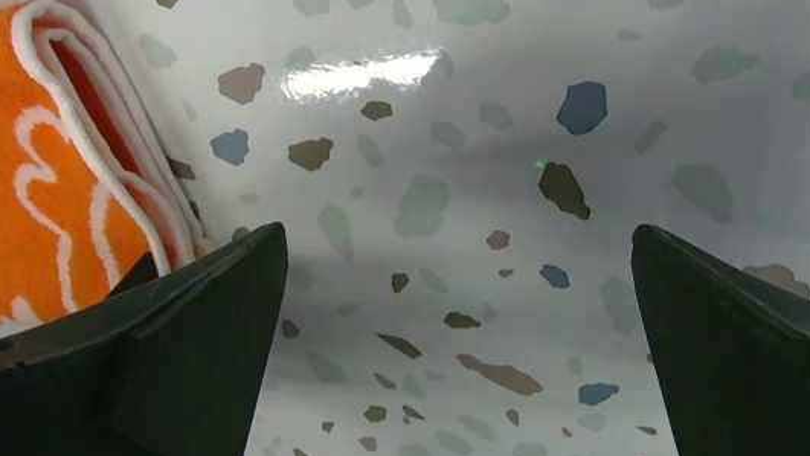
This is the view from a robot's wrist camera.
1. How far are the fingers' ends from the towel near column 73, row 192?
15.6 centimeters
